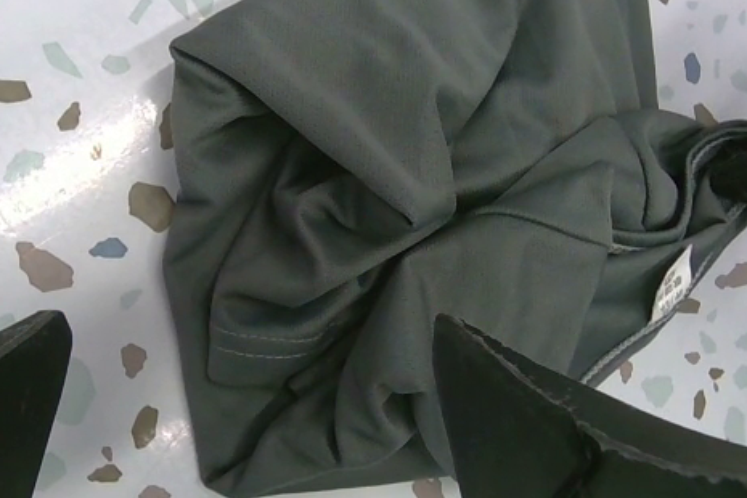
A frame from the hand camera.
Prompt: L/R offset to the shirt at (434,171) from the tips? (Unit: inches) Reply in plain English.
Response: 2.2 in right, more or less.

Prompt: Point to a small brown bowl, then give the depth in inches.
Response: I don't see any small brown bowl in this image.

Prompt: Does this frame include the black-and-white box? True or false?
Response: false

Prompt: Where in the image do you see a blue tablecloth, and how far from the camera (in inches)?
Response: I'd need a view that shows the blue tablecloth, and this one doesn't.

